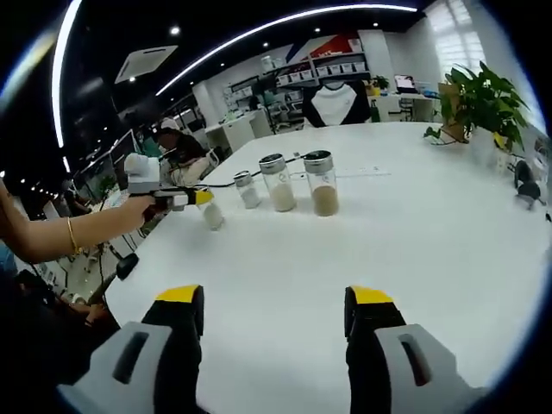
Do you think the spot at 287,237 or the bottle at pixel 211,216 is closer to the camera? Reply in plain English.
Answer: The spot at 287,237 is in front.
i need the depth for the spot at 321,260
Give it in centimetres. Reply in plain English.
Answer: The depth is 27.9 cm.
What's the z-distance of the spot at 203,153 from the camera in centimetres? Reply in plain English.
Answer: Approximately 213.5 cm.
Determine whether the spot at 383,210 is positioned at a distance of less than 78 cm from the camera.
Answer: Yes.
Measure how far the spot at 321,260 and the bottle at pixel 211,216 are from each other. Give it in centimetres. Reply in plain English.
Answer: About 26.5 cm apart.
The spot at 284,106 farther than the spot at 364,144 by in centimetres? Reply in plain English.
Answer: Roughly 362.5 cm.
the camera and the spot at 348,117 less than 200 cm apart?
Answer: Yes.
